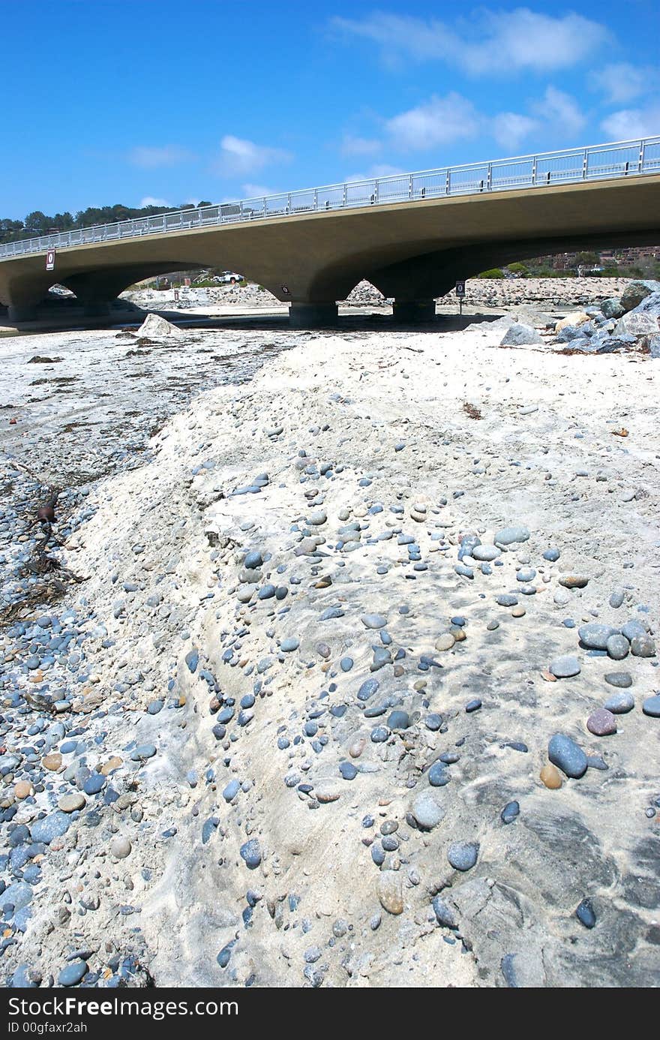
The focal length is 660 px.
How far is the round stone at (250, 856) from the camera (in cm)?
450.4
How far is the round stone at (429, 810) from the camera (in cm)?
398.4
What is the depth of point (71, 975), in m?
4.270
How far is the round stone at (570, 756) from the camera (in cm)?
402.3
